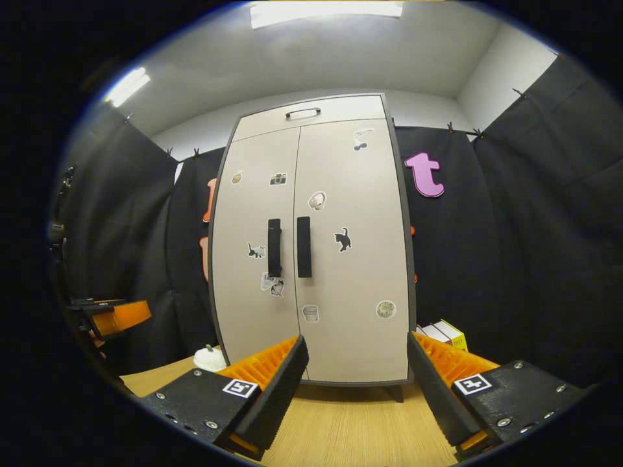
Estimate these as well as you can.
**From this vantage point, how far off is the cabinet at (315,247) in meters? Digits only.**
0.490

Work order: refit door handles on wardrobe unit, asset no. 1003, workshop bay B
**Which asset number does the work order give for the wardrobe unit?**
Asset no. 1003

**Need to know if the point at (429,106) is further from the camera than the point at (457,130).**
Yes

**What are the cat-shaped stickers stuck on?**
They are on the doors of the tall cabinet.

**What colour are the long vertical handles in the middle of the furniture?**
Black

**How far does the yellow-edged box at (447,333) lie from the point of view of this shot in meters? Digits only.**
0.436

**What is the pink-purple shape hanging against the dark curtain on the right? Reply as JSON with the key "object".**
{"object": "letter t"}

